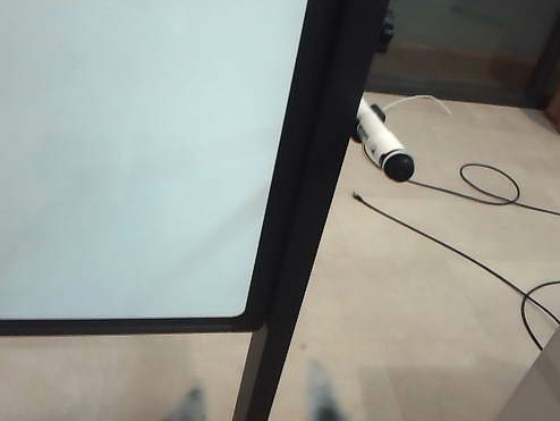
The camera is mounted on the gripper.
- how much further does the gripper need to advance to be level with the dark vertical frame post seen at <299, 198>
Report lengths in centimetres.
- I'd say 19.6 centimetres.
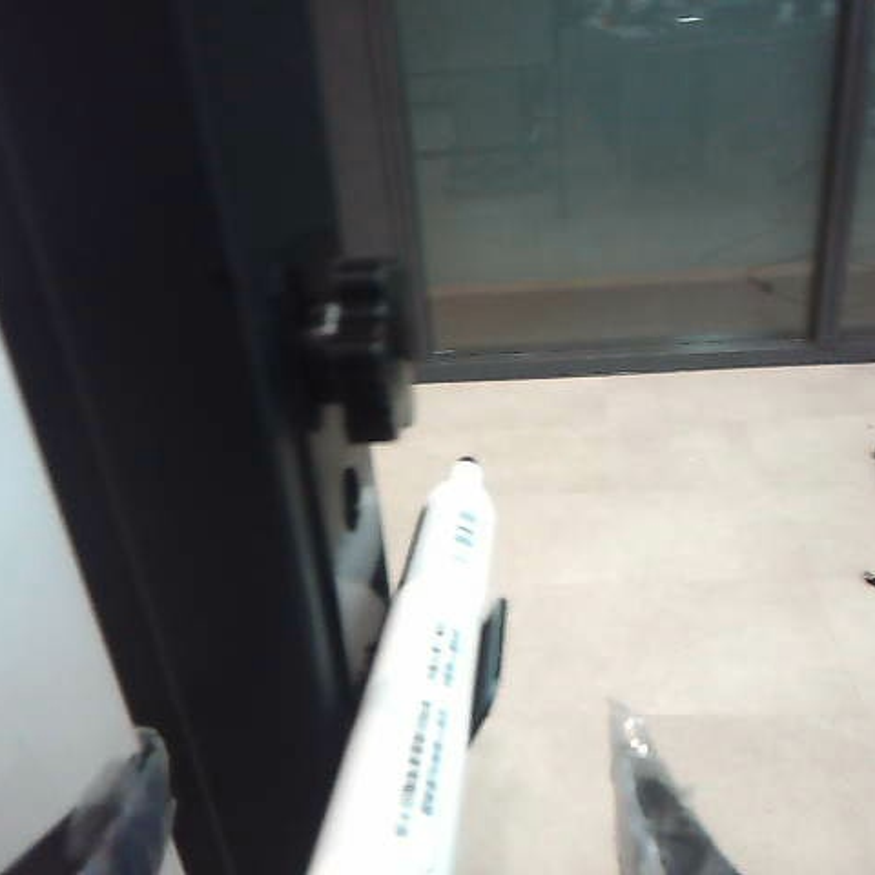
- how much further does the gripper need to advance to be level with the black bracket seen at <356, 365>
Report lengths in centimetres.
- I'd say 1.7 centimetres.
